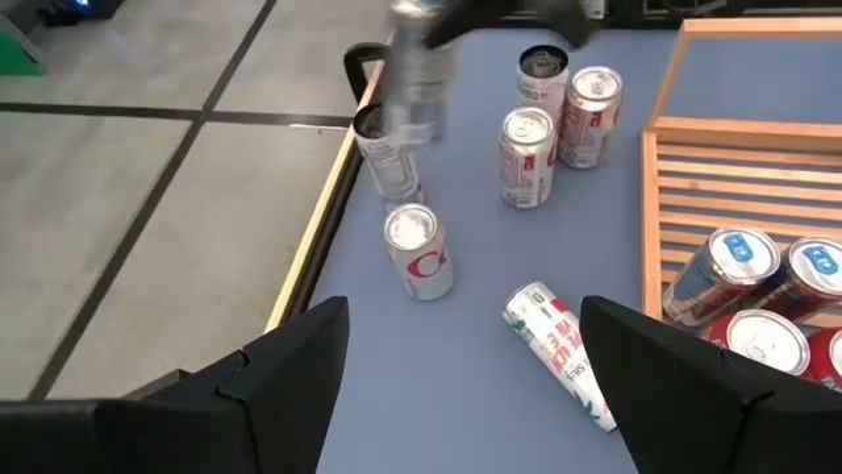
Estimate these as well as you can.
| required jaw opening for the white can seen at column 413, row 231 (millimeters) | 61 |
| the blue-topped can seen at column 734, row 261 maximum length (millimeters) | 123 |
